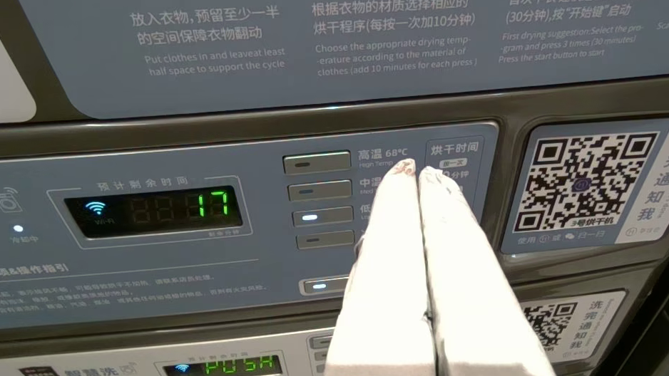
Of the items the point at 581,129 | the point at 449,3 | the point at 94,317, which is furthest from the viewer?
the point at 94,317

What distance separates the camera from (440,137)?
23.4cm

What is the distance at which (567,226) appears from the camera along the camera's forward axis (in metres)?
0.286

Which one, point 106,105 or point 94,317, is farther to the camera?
point 94,317

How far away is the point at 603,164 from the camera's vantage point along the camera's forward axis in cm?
25.7

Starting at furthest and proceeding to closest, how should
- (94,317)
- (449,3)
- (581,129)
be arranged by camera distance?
(94,317) → (581,129) → (449,3)

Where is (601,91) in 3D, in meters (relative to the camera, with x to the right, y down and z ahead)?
(0.135, -0.049, 0.226)

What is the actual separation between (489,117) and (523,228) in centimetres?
9.1

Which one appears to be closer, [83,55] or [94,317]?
[83,55]

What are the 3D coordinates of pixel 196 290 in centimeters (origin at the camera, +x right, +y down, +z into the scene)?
(-8.5, 6.4, 29.4)

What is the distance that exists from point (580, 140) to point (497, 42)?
83mm

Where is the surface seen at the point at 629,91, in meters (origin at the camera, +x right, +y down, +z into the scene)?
(0.151, -0.050, 0.228)

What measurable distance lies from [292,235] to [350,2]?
132mm

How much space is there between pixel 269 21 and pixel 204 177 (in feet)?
0.282

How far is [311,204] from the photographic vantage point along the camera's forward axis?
0.256 m

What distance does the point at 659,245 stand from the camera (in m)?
0.309

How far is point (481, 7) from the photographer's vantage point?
0.640ft

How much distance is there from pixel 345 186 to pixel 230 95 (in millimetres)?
75

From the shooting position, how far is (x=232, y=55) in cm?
20.3

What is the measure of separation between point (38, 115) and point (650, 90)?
11.53 inches

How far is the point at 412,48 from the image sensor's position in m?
0.204

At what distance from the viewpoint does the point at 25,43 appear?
19.7 cm

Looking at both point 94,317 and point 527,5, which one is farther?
point 94,317
